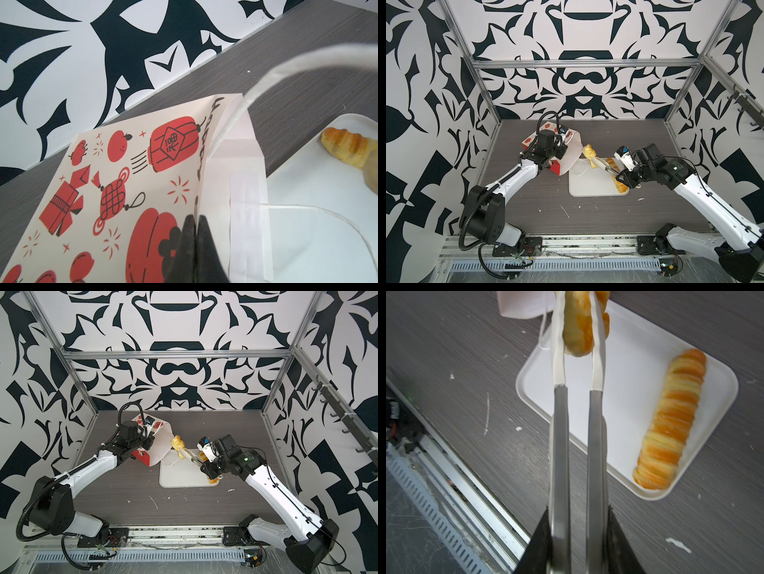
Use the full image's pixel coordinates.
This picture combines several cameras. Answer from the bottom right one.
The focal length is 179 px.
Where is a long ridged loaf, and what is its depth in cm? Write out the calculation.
Position in the image: (671, 420)
Edges: (648, 489), (695, 349)
Apparent size = √((695 − 648)² + (489 − 349)²) = 148 px
Real size ≈ 20.0 cm
Depth = focal length × real size ÷ apparent size = 179 × 20.0 ÷ 148 = 24.2 cm
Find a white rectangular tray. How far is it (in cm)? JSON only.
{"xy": [625, 386], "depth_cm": 29.7}
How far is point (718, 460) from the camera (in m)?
0.26
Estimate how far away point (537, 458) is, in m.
0.32
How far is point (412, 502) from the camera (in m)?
0.36
